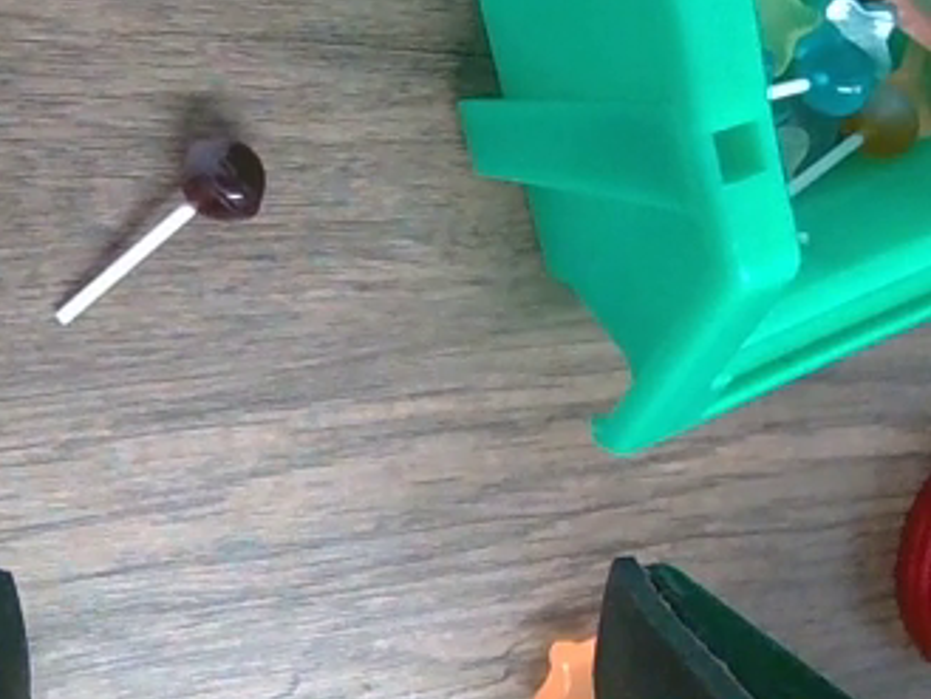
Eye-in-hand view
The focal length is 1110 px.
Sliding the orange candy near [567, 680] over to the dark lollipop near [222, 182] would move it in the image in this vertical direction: up.
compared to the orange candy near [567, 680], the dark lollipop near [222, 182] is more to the left in this shot.
